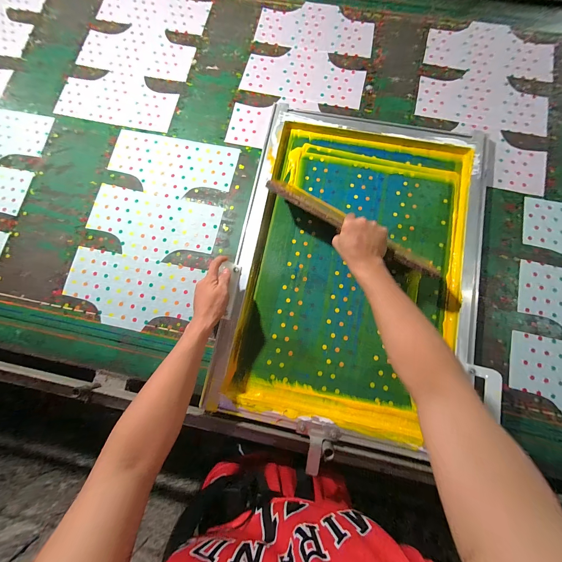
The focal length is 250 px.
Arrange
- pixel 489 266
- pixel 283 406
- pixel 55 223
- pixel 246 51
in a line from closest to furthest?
1. pixel 283 406
2. pixel 489 266
3. pixel 55 223
4. pixel 246 51

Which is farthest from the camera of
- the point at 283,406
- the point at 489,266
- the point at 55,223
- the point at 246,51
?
the point at 246,51

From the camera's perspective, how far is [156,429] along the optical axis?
35.3 centimetres

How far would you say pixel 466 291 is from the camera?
0.536 m

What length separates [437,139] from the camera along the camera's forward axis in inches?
24.04

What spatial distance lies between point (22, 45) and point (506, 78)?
1.400m

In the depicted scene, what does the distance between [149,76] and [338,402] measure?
38.98 inches

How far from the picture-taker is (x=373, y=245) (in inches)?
18.07

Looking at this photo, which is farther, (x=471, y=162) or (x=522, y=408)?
(x=471, y=162)

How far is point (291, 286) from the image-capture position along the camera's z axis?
22.69 inches

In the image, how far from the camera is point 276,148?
615 millimetres

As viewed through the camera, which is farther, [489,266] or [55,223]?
[55,223]

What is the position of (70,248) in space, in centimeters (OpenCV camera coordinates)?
(-52.0, -7.9, 61.3)

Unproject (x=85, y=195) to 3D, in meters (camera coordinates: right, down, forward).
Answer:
(-0.507, -0.221, 0.643)

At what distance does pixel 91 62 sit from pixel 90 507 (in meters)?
1.046

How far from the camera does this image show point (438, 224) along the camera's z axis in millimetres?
589

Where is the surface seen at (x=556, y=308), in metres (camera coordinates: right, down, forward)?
(0.599, 0.059, 0.540)

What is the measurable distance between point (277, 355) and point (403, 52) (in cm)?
87.4

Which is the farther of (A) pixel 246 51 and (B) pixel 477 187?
(A) pixel 246 51

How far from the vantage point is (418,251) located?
22.91 inches

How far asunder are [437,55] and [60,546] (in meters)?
1.173

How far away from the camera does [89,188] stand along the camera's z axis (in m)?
0.646

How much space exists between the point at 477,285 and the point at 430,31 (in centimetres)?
73.0
